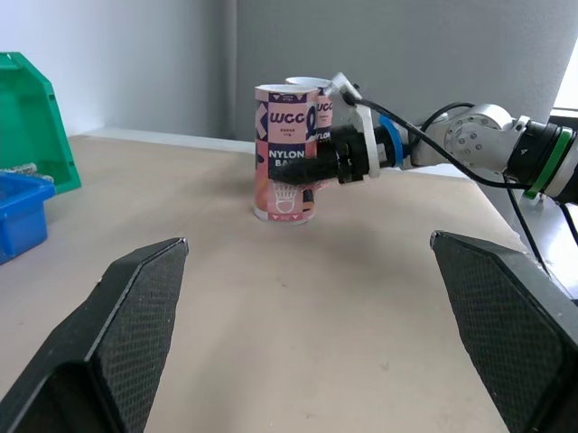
Need the camera-distance difference: the surface at column 141, row 96 minus the surface at column 430, row 394.
A: 1164 millimeters
B: 646 millimeters
Answer: B
How far away from the viewer does the surface at column 520, row 387 sit?
A: 65 millimeters
B: 31 millimeters
Answer: A
Find the distance between the surface at column 340, row 78 and the camera.
A: 578 millimeters
B: 152 millimeters
C: 371 millimeters
D: 238 millimeters
Answer: C
I'd like the distance from the camera to the surface at column 304, row 222.
A: 683 millimeters
B: 413 millimeters
Answer: B
Quick one: depth of the surface at column 489, row 253?
A: 113 millimeters
B: 77 millimeters
C: 53 millimeters
Answer: B
What's the distance from my viewpoint to the surface at column 342, row 409?
A: 202 millimeters
B: 364 millimeters
Answer: A
